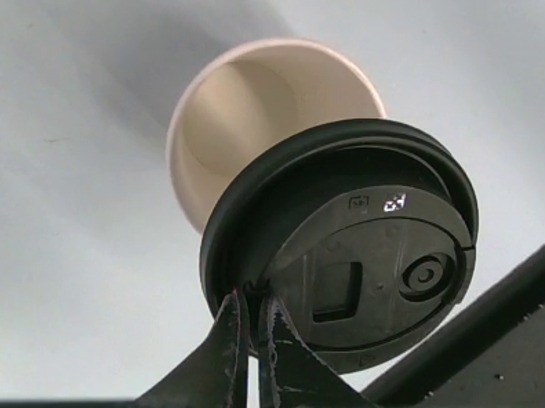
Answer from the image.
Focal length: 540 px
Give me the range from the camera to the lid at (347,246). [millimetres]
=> It's 152mm away.
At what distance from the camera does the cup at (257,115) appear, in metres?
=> The depth is 0.294m.
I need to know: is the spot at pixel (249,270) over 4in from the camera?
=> yes
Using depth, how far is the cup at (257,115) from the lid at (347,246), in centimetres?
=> It comes to 15.7cm.
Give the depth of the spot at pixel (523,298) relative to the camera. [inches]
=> 15.2in.
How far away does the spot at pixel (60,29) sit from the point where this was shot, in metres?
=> Its depth is about 0.258m.
